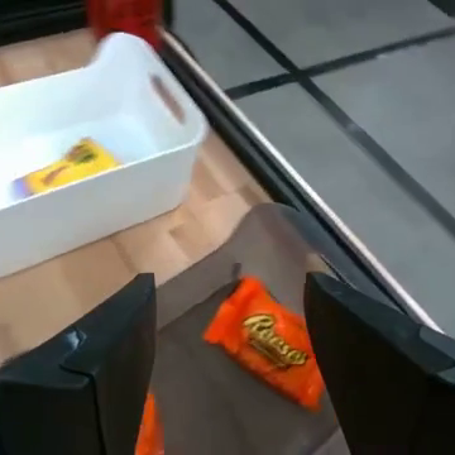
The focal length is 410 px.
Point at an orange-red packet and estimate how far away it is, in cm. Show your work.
Location: (257, 329)
Edge pixels: (256, 374), (297, 315)
Apparent size = √((297 - 256)² + (374 - 315)²) = 72 px
True size ≈ 4.7 cm
Distance = focal length × true size / apparent size = 410 × 4.7 / 72 = 26.8 cm
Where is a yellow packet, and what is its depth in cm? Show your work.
Location: (87, 159)
Edge pixels: (14, 184), (105, 150)
Apparent size = √((105 - 14)² + (184 - 150)²) = 97 px
True size ≈ 7.7 cm
Distance = focal length × true size / apparent size = 410 × 7.7 / 97 = 32.5 cm
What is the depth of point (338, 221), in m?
0.339
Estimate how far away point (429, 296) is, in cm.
130.3
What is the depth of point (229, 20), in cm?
206.2
